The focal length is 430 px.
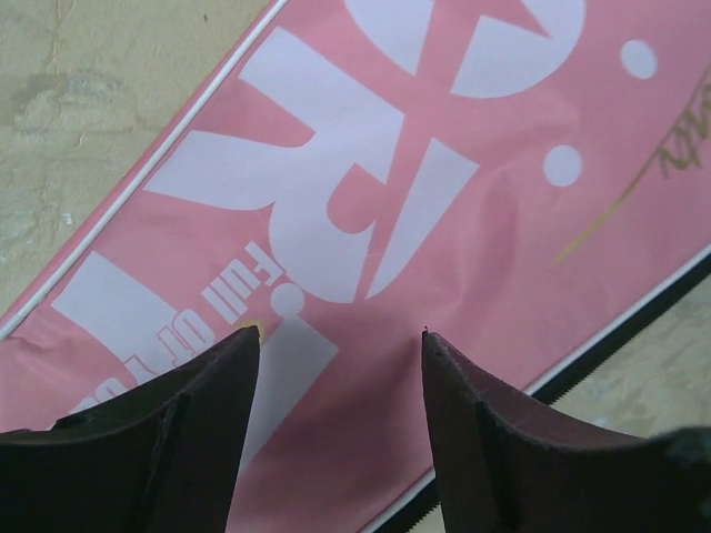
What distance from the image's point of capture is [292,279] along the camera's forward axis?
168 mm

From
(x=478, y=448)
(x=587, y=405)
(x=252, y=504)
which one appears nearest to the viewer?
(x=478, y=448)

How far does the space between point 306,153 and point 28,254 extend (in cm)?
12.4

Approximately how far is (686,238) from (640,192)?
0.092ft

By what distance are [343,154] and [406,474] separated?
0.418ft

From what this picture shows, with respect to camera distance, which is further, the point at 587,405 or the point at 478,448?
the point at 587,405

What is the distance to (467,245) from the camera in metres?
0.169

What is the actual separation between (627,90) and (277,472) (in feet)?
0.700

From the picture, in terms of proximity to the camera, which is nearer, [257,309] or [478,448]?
[478,448]

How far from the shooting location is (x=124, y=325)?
0.172m

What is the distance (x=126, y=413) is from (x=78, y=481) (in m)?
0.025

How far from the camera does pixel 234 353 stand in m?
0.127

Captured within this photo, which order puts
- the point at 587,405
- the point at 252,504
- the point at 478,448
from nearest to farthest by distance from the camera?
the point at 478,448 < the point at 252,504 < the point at 587,405

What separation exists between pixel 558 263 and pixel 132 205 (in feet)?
0.584

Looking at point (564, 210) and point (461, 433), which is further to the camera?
point (564, 210)

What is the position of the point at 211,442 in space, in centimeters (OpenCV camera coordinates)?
(-3.7, 4.2, 10.5)

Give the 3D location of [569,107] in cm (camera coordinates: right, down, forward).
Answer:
(8.6, -6.8, 17.9)

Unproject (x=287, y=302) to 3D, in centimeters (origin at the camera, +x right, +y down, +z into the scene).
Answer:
(-2.9, 1.3, 16.8)

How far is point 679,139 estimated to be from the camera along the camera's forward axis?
18.4cm

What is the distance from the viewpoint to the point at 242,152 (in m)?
0.172

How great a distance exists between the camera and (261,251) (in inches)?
6.67

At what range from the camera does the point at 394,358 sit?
0.166 m

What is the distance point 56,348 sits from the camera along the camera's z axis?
0.175 m
